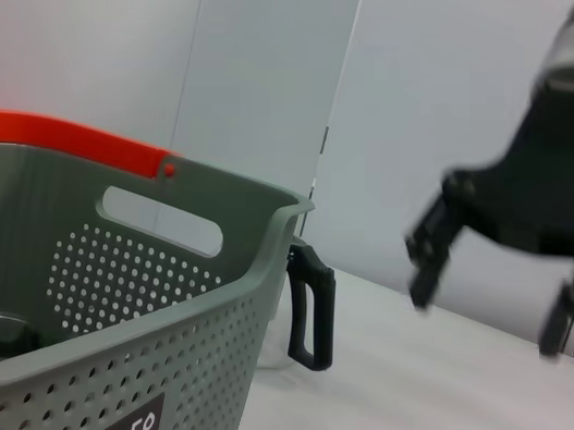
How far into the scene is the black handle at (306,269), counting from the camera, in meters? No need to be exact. 0.58 meters
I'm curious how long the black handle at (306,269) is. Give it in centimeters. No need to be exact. 11 centimeters
